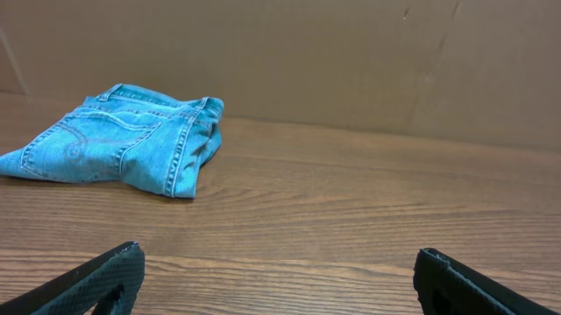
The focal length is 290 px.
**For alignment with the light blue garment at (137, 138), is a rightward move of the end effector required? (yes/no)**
no

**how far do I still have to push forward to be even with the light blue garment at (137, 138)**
282 millimeters in the pointing direction.

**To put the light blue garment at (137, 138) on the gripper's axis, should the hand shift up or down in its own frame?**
Move the gripper down.

